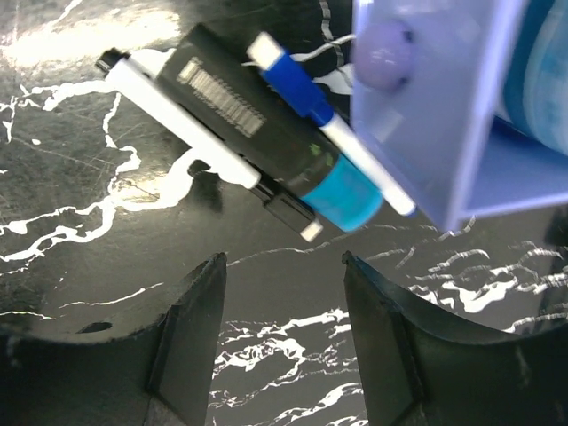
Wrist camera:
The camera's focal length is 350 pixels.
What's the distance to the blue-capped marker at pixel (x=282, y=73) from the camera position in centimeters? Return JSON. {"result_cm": 12.2}
